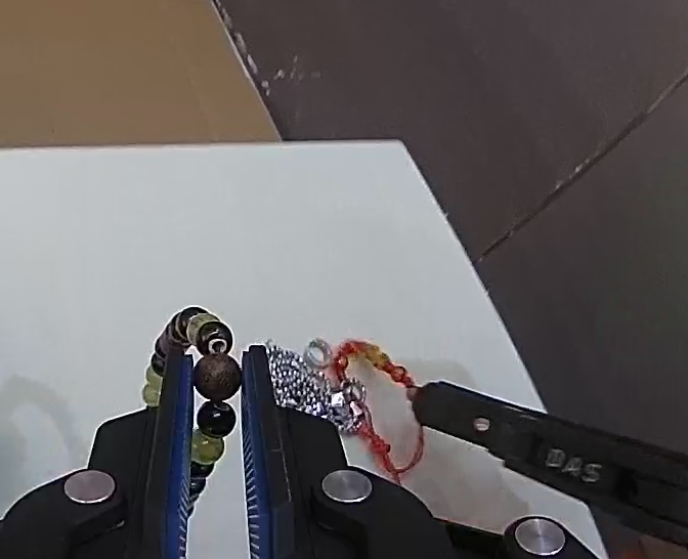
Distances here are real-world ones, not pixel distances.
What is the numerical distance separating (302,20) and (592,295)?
65.2 cm

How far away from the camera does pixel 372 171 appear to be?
0.38 metres

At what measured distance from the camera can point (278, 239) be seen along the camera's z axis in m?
0.31

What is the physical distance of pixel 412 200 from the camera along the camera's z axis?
1.284ft

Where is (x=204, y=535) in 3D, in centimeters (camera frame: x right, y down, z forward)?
(-4.8, 9.8, 22.0)

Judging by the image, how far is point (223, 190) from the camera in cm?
30.9

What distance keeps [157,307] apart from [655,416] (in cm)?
60.8

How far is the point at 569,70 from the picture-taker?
68.3 centimetres

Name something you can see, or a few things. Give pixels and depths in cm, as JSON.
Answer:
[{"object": "white table", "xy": [27, 249], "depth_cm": 23.1}]

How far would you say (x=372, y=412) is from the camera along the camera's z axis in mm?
294

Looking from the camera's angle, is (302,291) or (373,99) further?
(373,99)

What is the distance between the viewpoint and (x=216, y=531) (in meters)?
0.22

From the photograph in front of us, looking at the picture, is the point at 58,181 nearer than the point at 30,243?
No

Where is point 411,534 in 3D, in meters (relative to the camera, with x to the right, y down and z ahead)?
(0.010, 0.033, 0.076)

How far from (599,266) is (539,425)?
0.56 metres

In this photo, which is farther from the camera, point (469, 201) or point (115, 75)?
point (115, 75)

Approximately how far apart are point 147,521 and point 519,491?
284mm

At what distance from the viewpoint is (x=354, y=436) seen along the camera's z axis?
280 millimetres
